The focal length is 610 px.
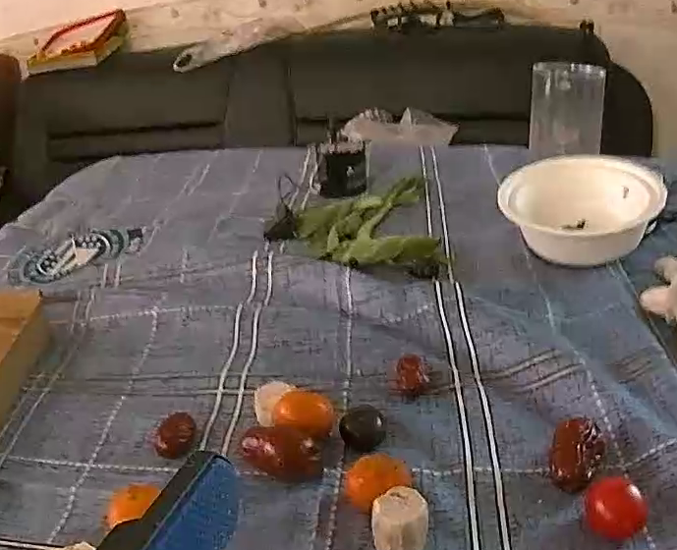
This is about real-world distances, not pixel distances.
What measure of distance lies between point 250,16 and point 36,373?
58.59 inches

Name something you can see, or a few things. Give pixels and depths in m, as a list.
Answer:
- fruits [378, 479]: 0.276 m

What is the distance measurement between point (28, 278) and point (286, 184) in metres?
0.322

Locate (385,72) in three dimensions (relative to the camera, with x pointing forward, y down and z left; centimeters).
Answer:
(142.3, -49.6, -10.1)

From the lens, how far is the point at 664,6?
4.517 feet

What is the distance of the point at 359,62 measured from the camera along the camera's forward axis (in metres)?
1.436

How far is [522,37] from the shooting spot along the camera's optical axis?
53.65 inches

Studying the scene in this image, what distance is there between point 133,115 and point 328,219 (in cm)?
120.7

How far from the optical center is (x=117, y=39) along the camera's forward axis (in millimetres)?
1708

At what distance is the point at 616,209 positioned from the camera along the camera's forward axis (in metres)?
0.513

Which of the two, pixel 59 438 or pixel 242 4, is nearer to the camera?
pixel 59 438

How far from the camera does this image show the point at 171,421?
0.339 metres

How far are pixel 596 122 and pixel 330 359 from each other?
386 millimetres

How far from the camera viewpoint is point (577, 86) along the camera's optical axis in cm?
56.1

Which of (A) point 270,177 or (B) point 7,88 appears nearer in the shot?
(A) point 270,177

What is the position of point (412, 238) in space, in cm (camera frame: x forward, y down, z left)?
(52.4, -3.2, -6.4)

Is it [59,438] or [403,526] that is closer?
[403,526]

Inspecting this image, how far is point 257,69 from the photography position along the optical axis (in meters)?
1.488
